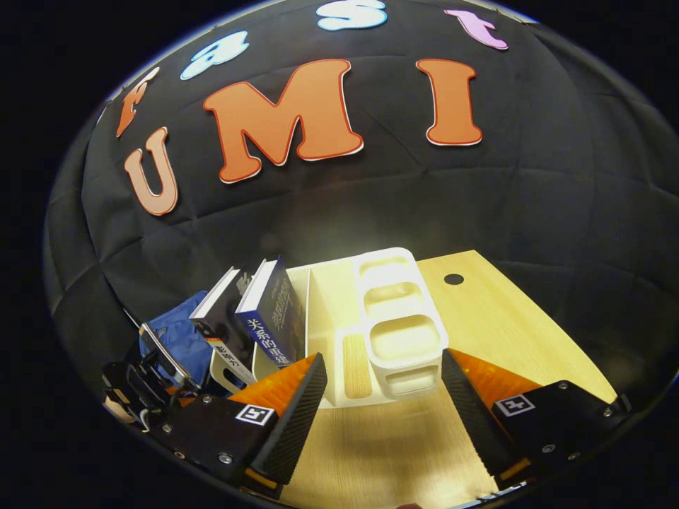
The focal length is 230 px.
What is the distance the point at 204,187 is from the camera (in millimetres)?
513

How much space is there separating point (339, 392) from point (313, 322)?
0.16m

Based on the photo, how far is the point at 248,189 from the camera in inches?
20.81

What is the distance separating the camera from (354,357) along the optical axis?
409 millimetres

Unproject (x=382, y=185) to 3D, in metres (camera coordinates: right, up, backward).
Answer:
(0.104, 0.195, -0.537)

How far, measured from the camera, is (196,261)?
670 mm

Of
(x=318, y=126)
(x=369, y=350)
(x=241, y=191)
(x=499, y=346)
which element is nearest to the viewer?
(x=369, y=350)

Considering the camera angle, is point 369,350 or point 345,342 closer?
point 369,350

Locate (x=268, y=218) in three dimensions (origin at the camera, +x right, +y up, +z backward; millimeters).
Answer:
(-192, 110, -586)

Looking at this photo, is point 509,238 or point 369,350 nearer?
point 369,350

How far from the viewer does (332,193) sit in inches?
21.62

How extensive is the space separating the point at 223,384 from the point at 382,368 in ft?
0.91

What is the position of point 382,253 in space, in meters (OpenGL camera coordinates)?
(0.075, 0.002, -0.399)

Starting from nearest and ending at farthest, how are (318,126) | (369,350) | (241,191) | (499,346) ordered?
(369,350) < (499,346) < (318,126) < (241,191)

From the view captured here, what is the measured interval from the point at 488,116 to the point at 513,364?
0.66 metres

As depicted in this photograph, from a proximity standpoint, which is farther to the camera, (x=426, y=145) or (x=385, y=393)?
(x=426, y=145)

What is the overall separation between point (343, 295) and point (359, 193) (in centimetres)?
28.8

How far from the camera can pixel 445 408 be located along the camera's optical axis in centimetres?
25.1

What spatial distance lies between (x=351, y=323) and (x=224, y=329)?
0.930 feet

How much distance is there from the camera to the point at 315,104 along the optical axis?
1.308 feet

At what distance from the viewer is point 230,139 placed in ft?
1.43

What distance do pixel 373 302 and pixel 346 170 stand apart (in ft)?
1.17

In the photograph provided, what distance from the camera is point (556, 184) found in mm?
430
